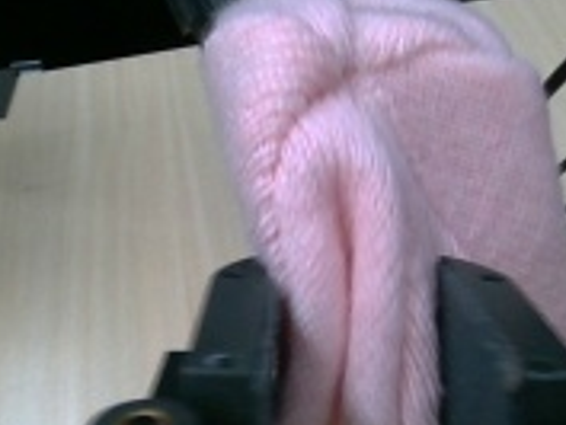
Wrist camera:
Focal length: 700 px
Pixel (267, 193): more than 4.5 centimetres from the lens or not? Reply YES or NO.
YES
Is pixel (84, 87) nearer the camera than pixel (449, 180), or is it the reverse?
pixel (449, 180)
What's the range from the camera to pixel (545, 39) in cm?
about 42.7 centimetres
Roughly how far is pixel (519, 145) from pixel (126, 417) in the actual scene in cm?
about 8.7 centimetres
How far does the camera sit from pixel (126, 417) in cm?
about 6.7 centimetres
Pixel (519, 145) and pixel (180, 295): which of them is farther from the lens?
pixel (180, 295)
